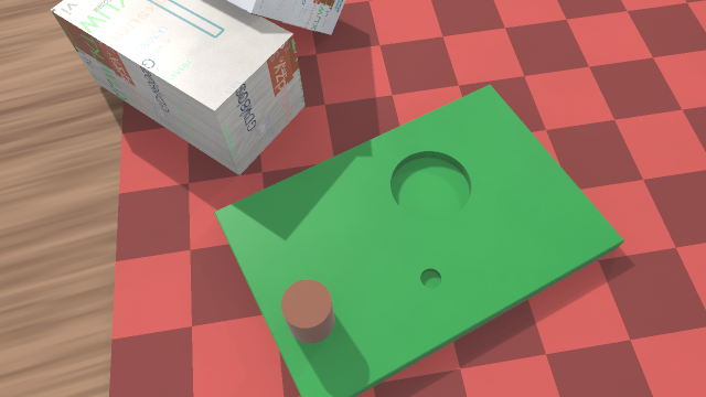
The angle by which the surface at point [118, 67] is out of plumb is 0°.
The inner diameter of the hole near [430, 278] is 1.0cm.
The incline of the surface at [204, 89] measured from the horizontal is 0°.
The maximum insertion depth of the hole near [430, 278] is 0.4cm.
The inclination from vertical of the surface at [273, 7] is 0°.
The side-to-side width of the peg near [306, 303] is 2.2cm.
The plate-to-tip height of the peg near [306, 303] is 2.5cm.
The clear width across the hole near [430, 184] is 4.2cm.
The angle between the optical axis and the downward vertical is 29°.
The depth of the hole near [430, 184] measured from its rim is 0.7cm.
